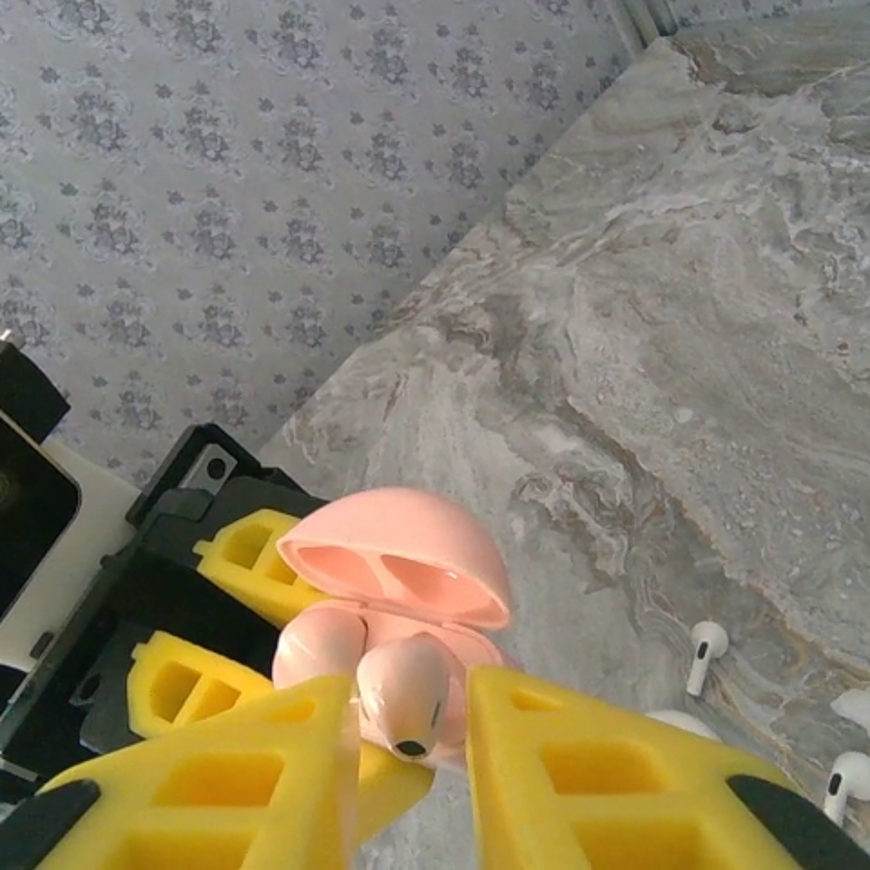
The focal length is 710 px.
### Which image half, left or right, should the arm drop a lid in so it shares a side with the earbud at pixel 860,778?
right

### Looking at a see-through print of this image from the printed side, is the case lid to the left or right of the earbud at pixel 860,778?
left

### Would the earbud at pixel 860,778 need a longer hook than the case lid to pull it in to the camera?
yes

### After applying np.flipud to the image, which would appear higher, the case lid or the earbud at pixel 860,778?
the earbud

